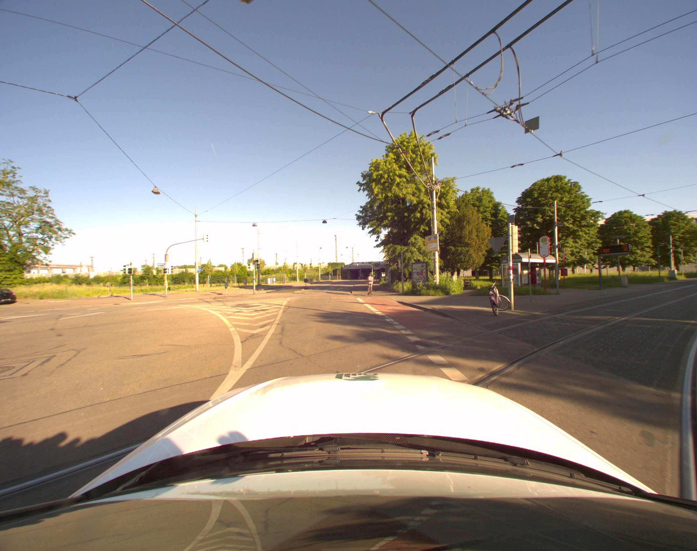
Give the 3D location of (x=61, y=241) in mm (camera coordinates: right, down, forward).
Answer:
(-39897, -4444, 35720)

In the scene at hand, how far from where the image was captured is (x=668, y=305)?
11.2 metres

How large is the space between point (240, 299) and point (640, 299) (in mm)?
23412

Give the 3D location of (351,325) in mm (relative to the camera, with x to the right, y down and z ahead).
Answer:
(-54, 1558, 7949)

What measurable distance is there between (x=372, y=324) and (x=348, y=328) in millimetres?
1055

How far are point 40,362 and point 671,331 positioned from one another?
13.9 metres

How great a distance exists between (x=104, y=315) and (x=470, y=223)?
27011 mm

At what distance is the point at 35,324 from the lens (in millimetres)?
9212

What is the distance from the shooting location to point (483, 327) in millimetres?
7505

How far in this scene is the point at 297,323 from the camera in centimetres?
850

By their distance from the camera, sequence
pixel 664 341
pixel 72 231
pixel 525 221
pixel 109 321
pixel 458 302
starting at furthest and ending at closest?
pixel 72 231 → pixel 525 221 → pixel 458 302 → pixel 109 321 → pixel 664 341

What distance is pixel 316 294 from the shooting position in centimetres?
2466

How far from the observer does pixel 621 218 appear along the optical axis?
55516 mm

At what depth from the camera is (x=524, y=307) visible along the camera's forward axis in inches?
436

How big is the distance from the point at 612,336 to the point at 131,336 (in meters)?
12.0

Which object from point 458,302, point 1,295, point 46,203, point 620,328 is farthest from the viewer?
point 46,203

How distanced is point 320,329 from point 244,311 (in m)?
5.38

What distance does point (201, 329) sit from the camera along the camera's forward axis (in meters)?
7.80

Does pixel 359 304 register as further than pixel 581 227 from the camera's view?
No

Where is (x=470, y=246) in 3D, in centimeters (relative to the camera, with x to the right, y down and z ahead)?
(1161, -264, 2577)

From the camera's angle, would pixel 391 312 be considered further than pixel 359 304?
No

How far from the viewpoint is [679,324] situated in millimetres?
7260

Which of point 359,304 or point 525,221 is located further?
point 525,221
